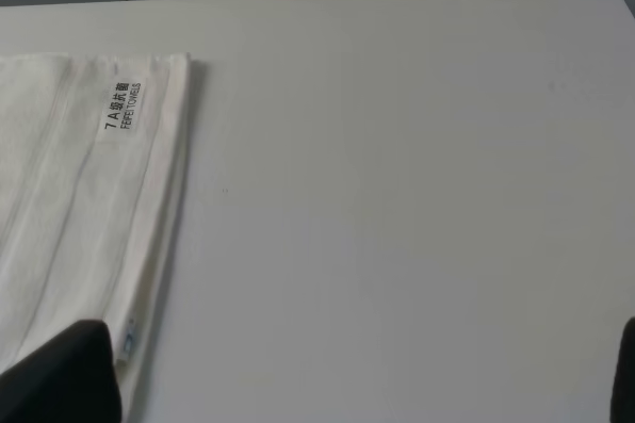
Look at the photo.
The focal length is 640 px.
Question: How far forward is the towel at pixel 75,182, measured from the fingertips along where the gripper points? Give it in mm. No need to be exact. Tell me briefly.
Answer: 345 millimetres forward.

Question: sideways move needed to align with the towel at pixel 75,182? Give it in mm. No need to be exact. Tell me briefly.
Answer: Should be 200 millimetres left.

